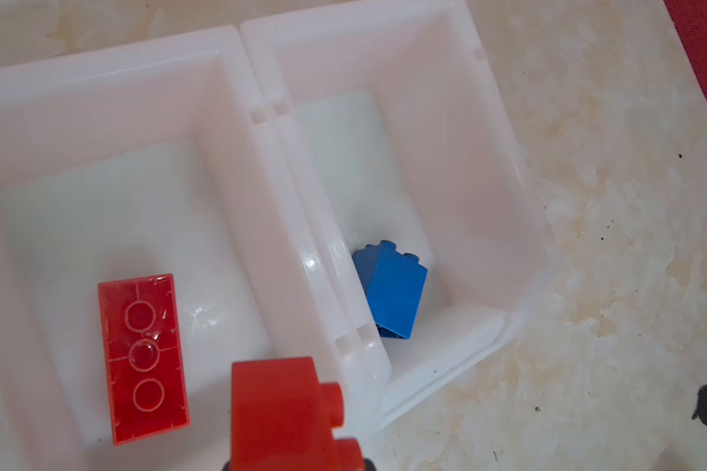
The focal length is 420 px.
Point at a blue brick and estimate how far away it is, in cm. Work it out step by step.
Pixel: (390, 272)
Opposite edges: (381, 241), (412, 328)
Apparent size = √((412 − 381)² + (328 − 241)²) = 92 px
True size ≈ 4.6 cm
Distance = focal length × true size ÷ apparent size = 420 × 4.6 ÷ 92 = 21.0 cm
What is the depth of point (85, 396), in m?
0.195
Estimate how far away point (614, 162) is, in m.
0.354
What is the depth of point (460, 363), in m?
0.226
